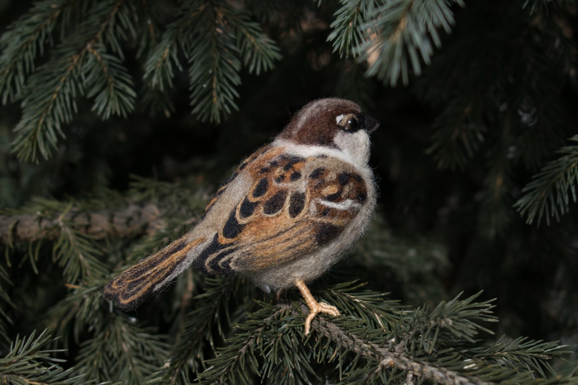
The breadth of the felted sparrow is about 7 centimetres.
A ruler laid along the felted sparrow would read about 12 centimetres.
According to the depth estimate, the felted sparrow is 24 centimetres from the camera.
